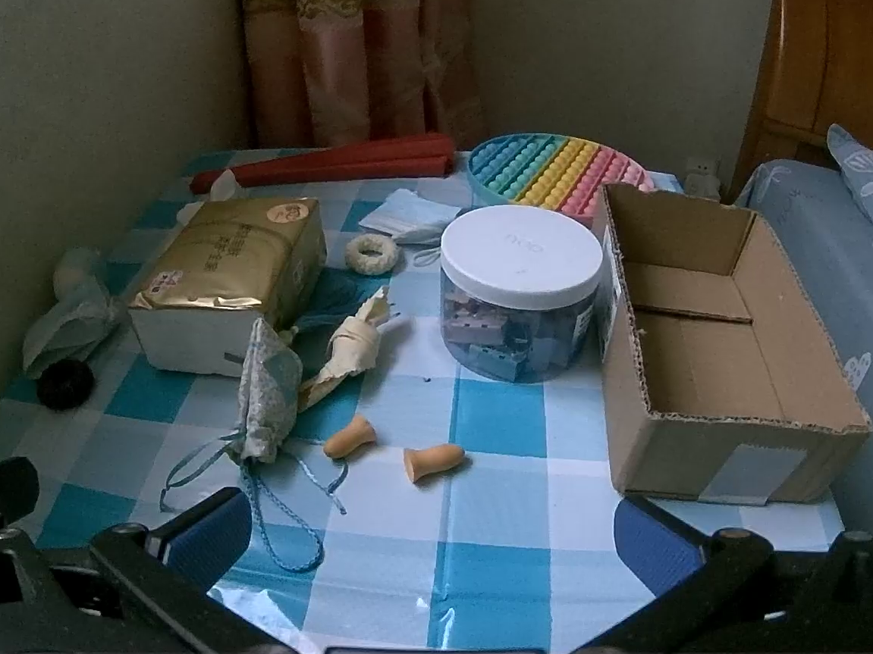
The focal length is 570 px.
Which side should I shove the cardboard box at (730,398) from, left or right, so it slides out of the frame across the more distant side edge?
right
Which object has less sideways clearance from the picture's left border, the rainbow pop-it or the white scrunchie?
the white scrunchie
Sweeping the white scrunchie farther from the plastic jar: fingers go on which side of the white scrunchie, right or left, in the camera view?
right
